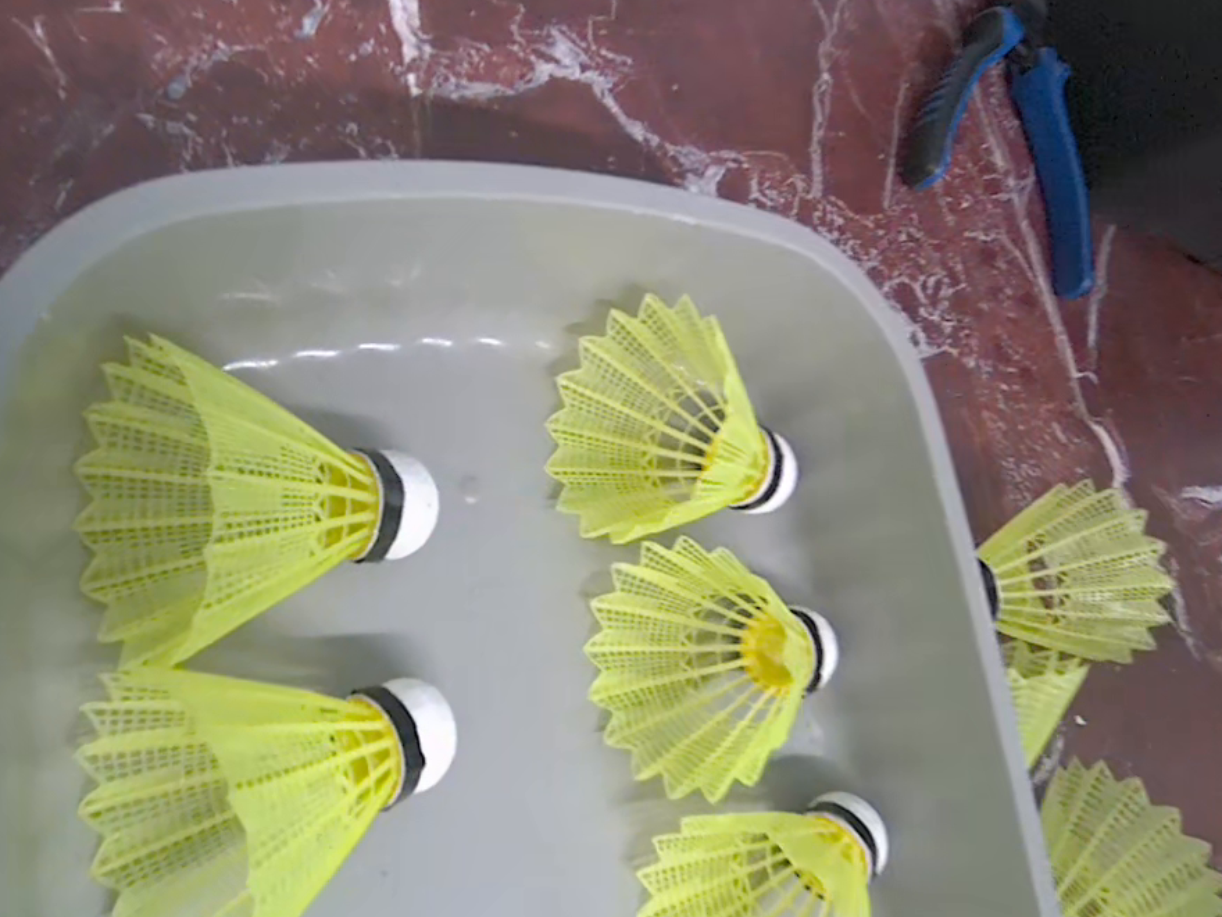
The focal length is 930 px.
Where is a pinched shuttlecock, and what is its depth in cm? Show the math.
Location: (667, 450)
Endpoints: (637, 313), (685, 524)
Size in the image = sqrt((685 - 637)**2 + (524 - 313)**2) = 216 px
True size ~ 5.8 cm
Depth = focal length * true size / size in the image = 930 * 5.8 / 216 = 25.0 cm
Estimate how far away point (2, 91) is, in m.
0.228
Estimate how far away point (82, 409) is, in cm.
18.6
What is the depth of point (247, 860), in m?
0.163
